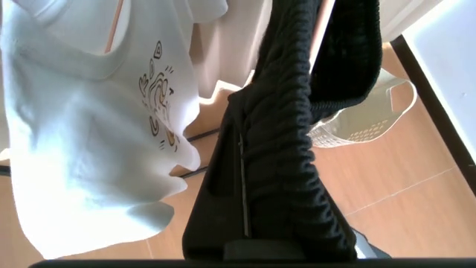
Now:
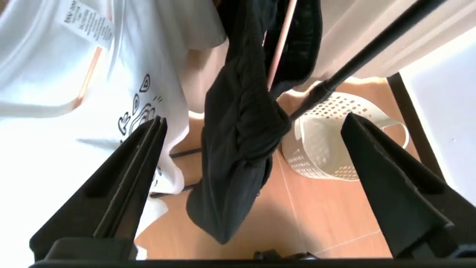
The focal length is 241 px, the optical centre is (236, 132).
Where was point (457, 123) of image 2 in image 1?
[467, 77]
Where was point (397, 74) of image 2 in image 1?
[400, 36]
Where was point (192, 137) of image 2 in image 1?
[203, 120]
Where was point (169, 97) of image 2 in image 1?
[179, 71]
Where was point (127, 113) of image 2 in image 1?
[145, 75]
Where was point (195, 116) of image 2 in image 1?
[203, 101]
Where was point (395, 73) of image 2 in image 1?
[398, 36]
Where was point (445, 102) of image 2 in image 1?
[452, 57]
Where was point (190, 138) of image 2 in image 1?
[201, 120]
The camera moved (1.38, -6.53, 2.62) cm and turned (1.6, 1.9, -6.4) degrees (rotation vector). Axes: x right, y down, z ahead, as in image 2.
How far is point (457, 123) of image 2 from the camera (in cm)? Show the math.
Same point in image 1: (467, 77)
Lens distortion: small
Corrected for the turn = (467, 77) rotated by (-1.6, -1.9, 6.4) degrees = (455, 110)
Parallax in y = 110 − 123 = -13 px
Pixels from centre = 110 − 132 = -22 px
Depth = (focal length × move down − pixels from centre × move ahead) ÷ parallax = (241 × (-6.53) − (-22) × 2.62) ÷ (-13) = (-1573.73 − (-57.64)) ÷ (-13) = -1516.09 ÷ (-13) = 116.6 cm
